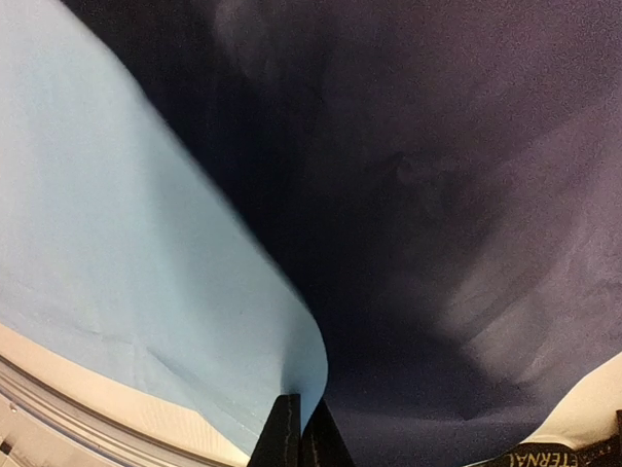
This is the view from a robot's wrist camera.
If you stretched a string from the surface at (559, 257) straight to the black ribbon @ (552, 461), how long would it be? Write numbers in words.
six inches
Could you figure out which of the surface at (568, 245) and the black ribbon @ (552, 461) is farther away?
the black ribbon @ (552, 461)
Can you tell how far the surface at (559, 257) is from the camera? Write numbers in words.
four inches
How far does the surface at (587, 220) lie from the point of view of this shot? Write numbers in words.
four inches
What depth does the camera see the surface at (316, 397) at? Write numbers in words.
three inches
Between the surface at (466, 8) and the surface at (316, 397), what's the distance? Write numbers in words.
four inches
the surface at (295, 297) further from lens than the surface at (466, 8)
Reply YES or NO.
YES
